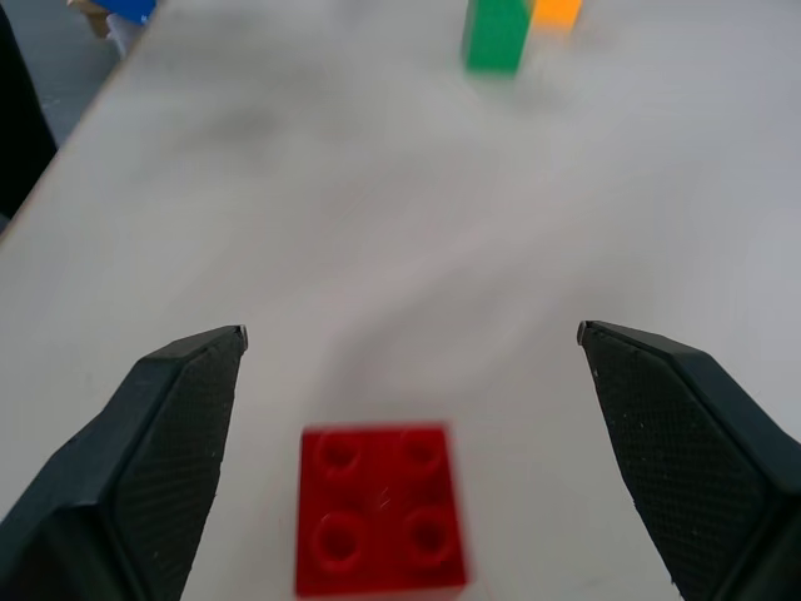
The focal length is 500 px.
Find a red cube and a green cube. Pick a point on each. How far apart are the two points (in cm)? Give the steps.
Red cube: at (382, 507), depth: about 10.2 cm
Green cube: at (497, 33), depth: about 28.6 cm
Gap across the image: about 20.7 cm
Depth gap = 28.6 - 10.2 = 18.4 cm
Straight-line distance = sqrt(gap across the image^2 + depth gap^2) = sqrt(20.7^2 + 18.4^2) = 27.7 cm
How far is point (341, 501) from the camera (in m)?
0.10
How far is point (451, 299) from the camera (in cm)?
18.7
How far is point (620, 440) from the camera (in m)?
0.09
